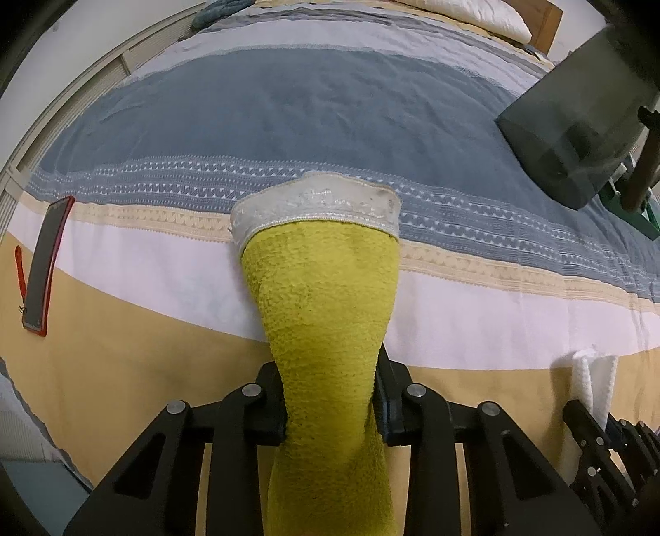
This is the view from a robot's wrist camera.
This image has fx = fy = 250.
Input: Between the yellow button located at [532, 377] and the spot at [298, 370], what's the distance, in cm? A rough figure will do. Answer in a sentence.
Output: This photo doesn't show any yellow button.
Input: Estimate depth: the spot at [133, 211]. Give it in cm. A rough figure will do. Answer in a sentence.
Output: The camera is separated from the spot at [133, 211] by 15 cm.
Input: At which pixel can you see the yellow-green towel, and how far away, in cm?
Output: [326, 289], 9 cm
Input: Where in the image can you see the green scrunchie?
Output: There isn't a green scrunchie in this view.
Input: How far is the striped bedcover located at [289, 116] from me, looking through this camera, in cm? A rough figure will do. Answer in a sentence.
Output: The depth of the striped bedcover located at [289, 116] is 19 cm.
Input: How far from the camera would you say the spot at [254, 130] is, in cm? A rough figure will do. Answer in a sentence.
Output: The scene depth at the spot at [254, 130] is 18 cm.
